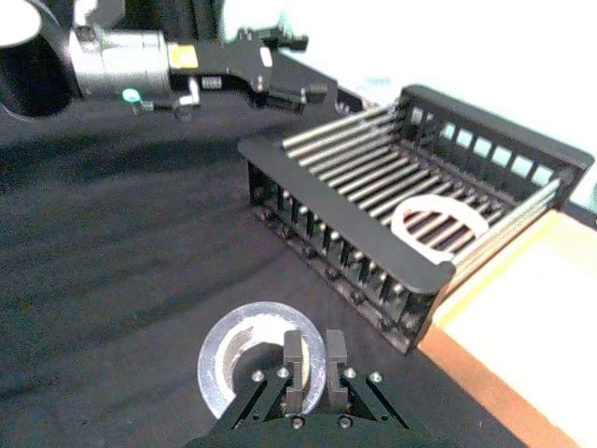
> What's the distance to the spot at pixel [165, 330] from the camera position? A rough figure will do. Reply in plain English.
In camera coordinates, the spot at pixel [165, 330] has a depth of 11 in.
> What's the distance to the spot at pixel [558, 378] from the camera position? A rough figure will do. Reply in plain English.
In camera coordinates, the spot at pixel [558, 378] has a depth of 10 in.
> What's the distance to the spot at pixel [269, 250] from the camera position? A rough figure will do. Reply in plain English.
In camera coordinates, the spot at pixel [269, 250] has a depth of 14 in.
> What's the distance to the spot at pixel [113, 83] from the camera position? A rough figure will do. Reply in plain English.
In camera coordinates, the spot at pixel [113, 83] has a depth of 12 in.
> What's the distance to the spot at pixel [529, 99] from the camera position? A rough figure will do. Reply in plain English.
In camera coordinates, the spot at pixel [529, 99] has a depth of 17 in.
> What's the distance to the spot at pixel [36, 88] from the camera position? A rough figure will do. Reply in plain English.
In camera coordinates, the spot at pixel [36, 88] has a depth of 12 in.
